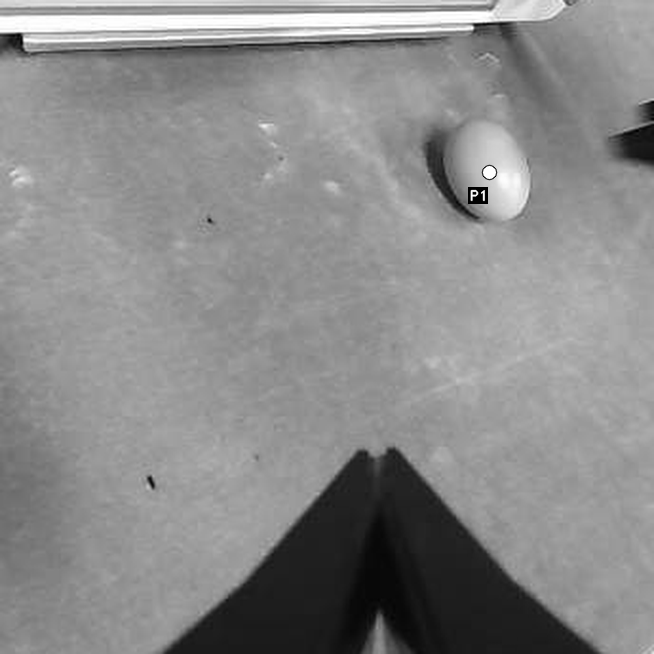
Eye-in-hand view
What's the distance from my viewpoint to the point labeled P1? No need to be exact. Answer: 18 in
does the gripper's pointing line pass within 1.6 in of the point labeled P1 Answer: no
